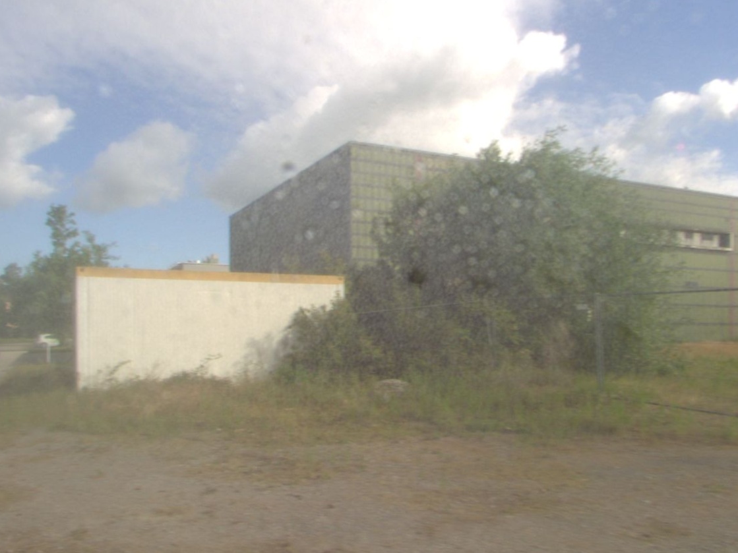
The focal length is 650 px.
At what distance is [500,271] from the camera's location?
17.0m

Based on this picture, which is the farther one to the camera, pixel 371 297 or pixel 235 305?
pixel 371 297

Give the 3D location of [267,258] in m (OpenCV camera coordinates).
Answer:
(-6.85, -1.19, 43.88)

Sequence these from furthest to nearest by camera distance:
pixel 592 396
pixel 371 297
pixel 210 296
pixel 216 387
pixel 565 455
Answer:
pixel 371 297
pixel 210 296
pixel 216 387
pixel 592 396
pixel 565 455

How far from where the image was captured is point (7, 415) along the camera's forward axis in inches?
419

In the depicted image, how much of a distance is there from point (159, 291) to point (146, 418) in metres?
4.41

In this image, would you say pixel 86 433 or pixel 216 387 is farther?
pixel 216 387

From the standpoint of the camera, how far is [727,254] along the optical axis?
147 ft

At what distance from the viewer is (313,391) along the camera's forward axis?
42.7ft

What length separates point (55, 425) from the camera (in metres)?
10.1

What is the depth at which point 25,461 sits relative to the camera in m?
7.43

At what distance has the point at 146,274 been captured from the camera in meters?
14.1

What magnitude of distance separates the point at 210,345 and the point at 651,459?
9990mm

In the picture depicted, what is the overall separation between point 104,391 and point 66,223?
59531mm

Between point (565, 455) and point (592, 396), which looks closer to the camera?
point (565, 455)

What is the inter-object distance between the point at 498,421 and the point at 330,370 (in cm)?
571

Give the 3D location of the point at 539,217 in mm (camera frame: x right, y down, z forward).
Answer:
(4583, -1508, 17716)

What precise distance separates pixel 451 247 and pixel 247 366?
21.7 ft

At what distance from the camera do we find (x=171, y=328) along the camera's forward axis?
14197 millimetres

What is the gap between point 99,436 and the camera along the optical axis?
9279mm

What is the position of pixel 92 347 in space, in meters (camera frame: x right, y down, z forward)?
(-5.82, 1.44, 13.49)

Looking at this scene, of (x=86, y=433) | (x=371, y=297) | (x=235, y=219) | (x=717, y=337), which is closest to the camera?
(x=86, y=433)

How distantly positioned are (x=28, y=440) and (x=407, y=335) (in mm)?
9169
